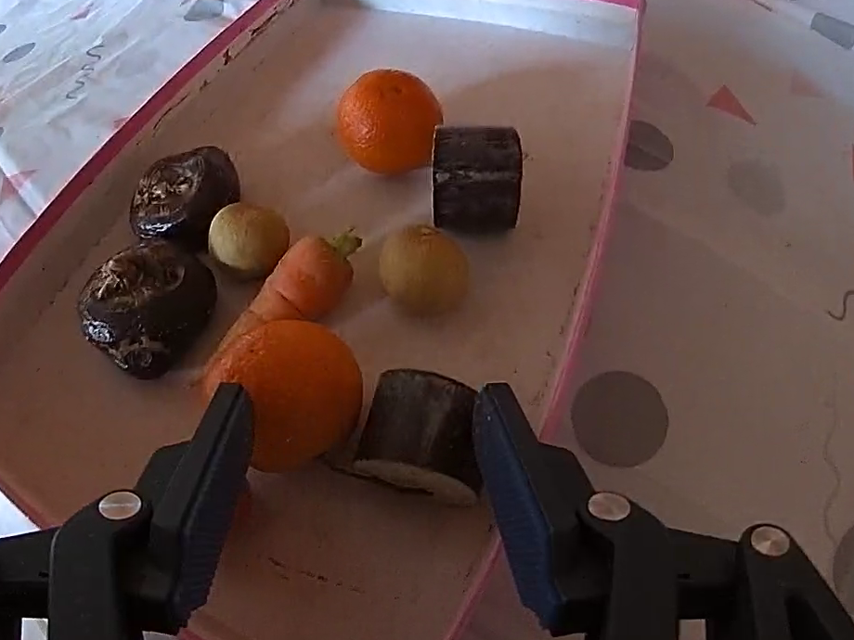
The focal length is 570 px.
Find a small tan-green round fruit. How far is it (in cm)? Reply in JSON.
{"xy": [422, 268], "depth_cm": 16.4}
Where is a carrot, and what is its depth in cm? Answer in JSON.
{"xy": [309, 281], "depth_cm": 16.8}
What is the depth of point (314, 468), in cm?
15.0
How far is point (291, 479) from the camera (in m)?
0.150
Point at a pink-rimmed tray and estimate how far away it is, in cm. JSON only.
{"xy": [345, 586], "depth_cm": 12.8}
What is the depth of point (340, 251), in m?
0.176
